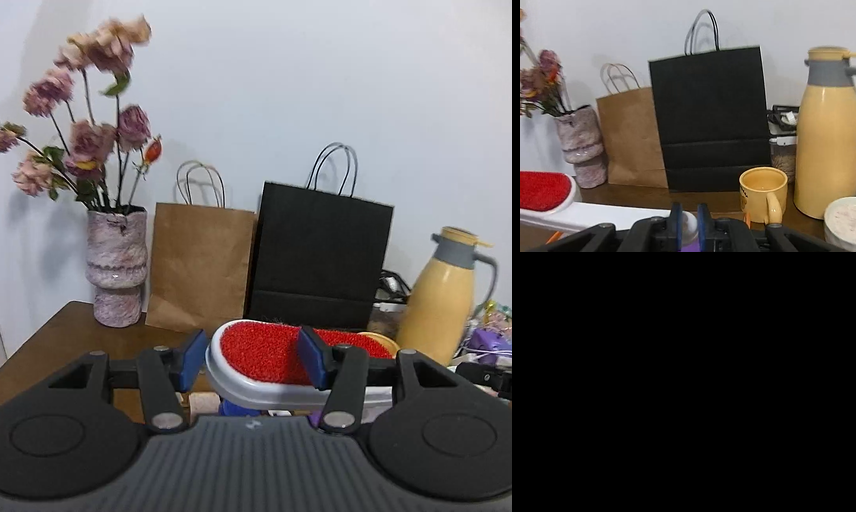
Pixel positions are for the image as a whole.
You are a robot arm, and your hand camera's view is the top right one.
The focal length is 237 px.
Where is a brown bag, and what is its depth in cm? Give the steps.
Location: (633, 136)
Endpoints: (620, 64), (638, 185)
Span in the image = √((638 - 620)² + (185 - 64)²) = 122 px
True span ≈ 34.8 cm
Depth = focal length × true span / span in the image = 237 × 34.8 / 122 = 67.6 cm
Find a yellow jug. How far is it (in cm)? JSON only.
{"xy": [830, 140], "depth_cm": 33.8}
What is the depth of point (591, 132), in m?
0.644
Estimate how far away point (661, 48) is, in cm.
57.6
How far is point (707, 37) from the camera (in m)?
0.539
